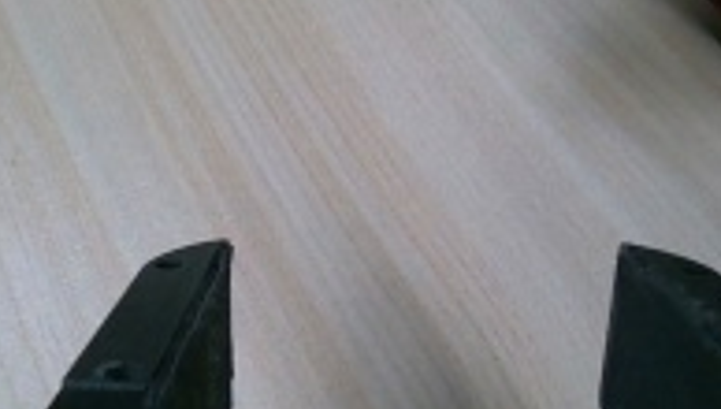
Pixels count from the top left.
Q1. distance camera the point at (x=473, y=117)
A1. ~158 millimetres

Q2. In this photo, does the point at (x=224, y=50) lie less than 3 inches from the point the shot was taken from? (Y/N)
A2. N

